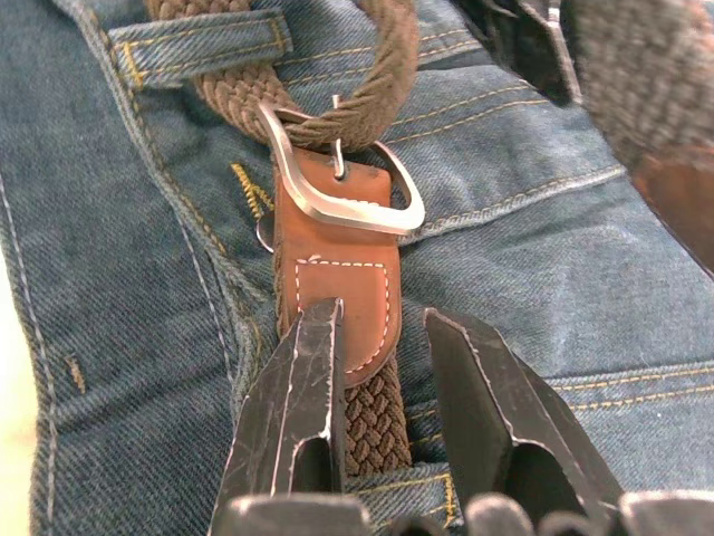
Please report the distance between the lens and point [250, 419]. In mm, please. Answer in JSON.
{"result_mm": 63}
Please report the distance between the lens and the small silvery metal frame buckle at [347, 184]. In mm, please. Answer in JSON.
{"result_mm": 102}
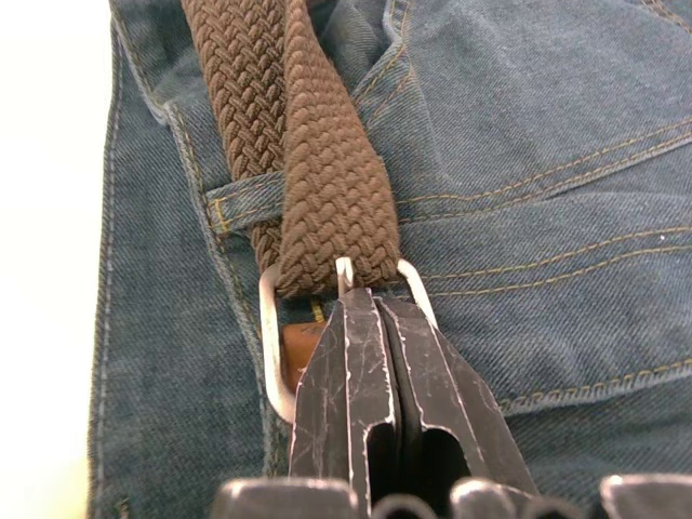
Please report the distance between the lens and the dark olive-brown braided belt at [313, 161]. In mm, please. Answer in JSON.
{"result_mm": 107}
Please report the distance between the lens and the silvery metal buckle at [270, 346]. In mm, please. Answer in JSON.
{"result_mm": 91}
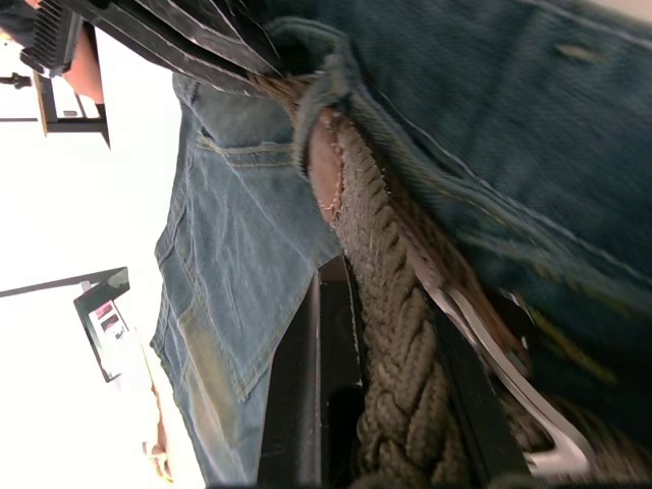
Please report the distance between the lens and point [410, 203]. In mm, please. Answer in JSON.
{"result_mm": 102}
Please report the distance between the lens and the braided belt at [392, 337]. In mm, please. Answer in JSON.
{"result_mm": 61}
